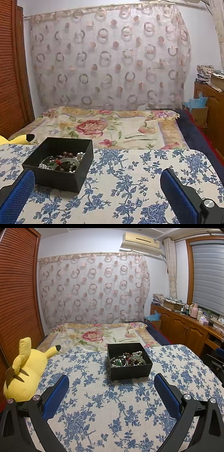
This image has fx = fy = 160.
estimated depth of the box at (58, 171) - 0.26 m
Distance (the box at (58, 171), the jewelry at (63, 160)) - 0.07 m
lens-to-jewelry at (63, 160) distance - 0.33 m
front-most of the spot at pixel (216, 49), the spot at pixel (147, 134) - The spot at pixel (147, 134)
